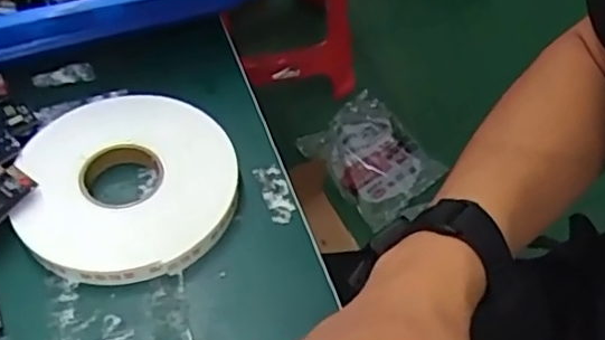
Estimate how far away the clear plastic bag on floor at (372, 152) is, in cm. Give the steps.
Edge pixels: (335, 114), (422, 210)
Real size ≈ 26.7 cm
Apparent size = sqrt((422 - 335)^2 + (210 - 114)^2) = 130 px
Focal length ≈ 680 px
Depth = focal length * real size / apparent size = 680 * 26.7 / 130 = 139.7 cm
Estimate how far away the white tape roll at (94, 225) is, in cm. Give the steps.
Edge pixels: (9, 212), (234, 212)
Real size ≈ 13.1 cm
Apparent size = 234 - 9 = 225 px
Depth = focal length * real size / apparent size = 680 * 13.1 / 225 = 39.6 cm
